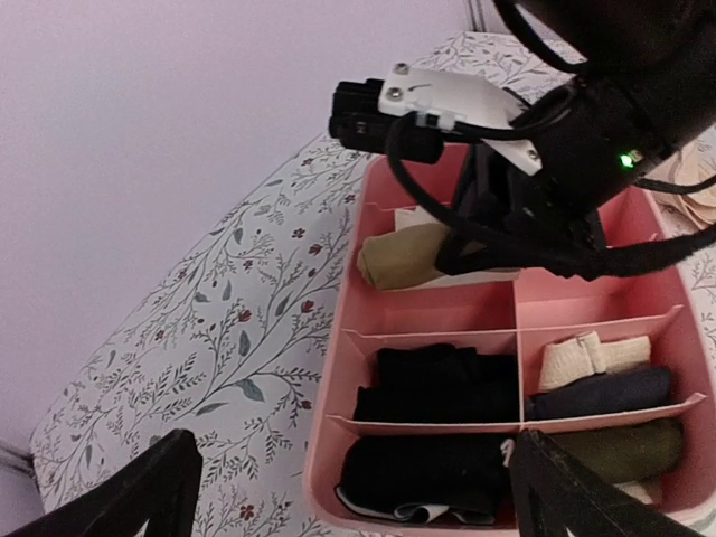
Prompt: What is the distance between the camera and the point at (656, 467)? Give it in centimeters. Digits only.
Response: 14.5

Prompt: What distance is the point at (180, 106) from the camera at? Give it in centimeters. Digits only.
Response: 41.6

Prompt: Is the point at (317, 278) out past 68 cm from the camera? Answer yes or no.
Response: No.

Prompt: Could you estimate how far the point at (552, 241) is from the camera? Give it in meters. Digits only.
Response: 0.143

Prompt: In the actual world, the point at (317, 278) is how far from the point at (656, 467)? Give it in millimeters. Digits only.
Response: 338

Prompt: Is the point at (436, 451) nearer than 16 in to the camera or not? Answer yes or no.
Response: Yes.

